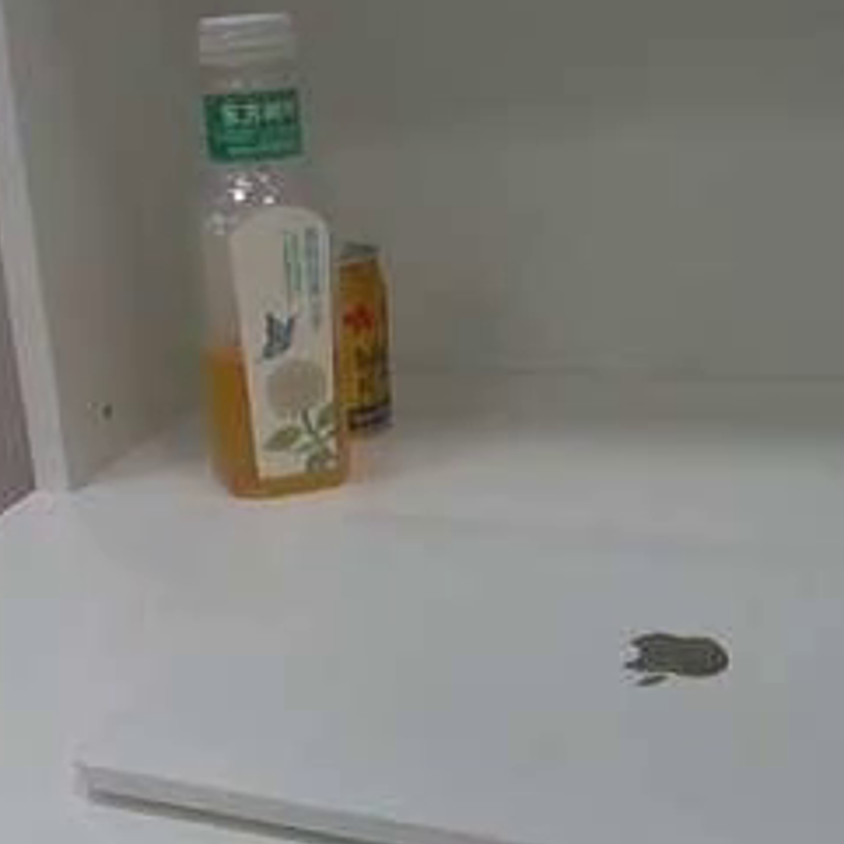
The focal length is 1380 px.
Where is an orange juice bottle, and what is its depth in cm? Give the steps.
Position in the image: (271, 302)
Edge pixels: (245, 19), (282, 490)
Span in the image = sqrt((282 - 245)^2 + (490 - 19)^2) = 472 px
True span: about 19.8 cm
Distance from the camera = focal length * true span / span in the image = 1380 * 19.8 / 472 = 57.9 cm
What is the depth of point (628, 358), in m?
0.782
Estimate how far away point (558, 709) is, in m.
0.398
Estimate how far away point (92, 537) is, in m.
0.600
